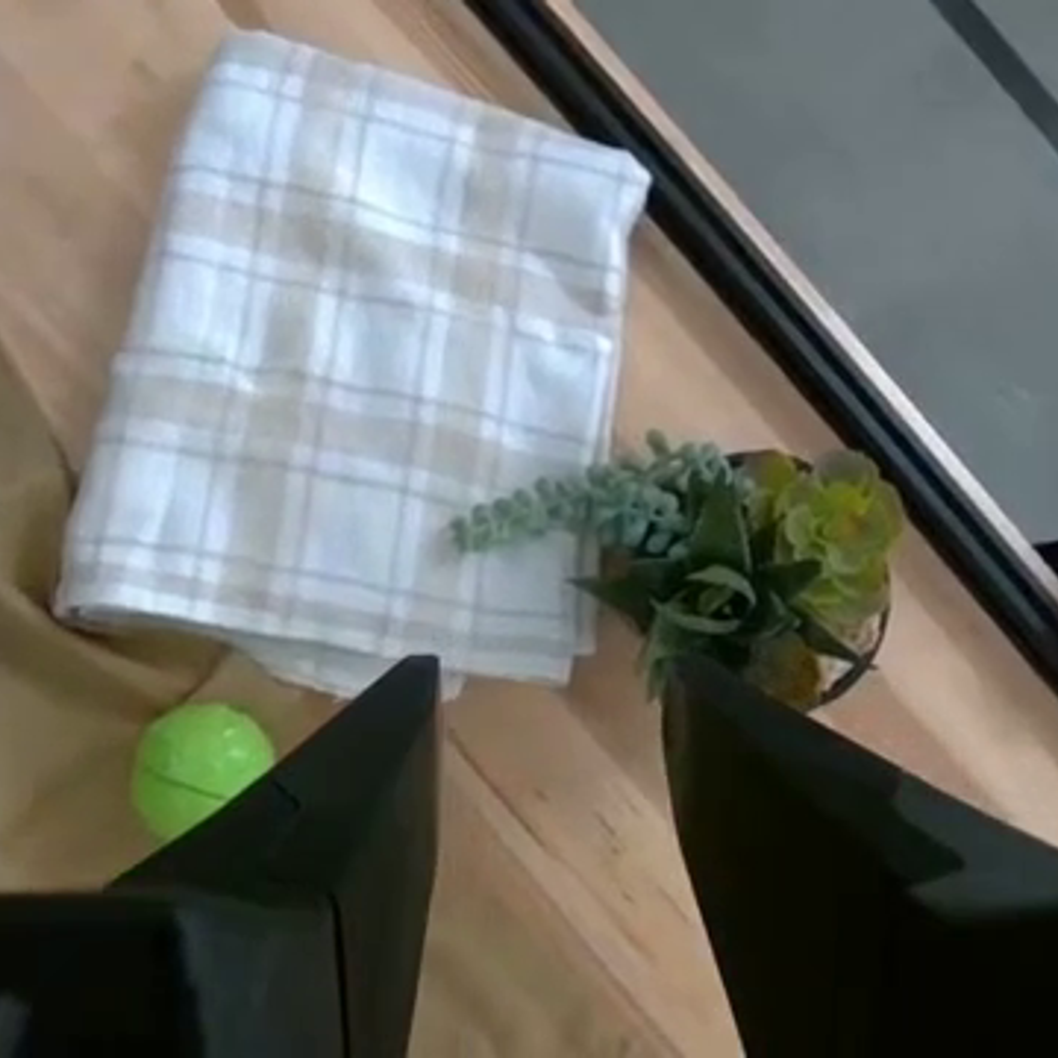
- As seen in the frame, should the white checked cloth seen at 368,368 be carried up or down to reach the small potted plant? Answer in JSON.
- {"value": "down"}
- in this photo, which way does the white checked cloth seen at 368,368 have to slide to end up at the small potted plant: right or left? Answer in JSON.
- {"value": "right"}
- Is the white checked cloth seen at 368,368 wider than what fits between fingers that open to 8cm? Answer in JSON.
- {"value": true}
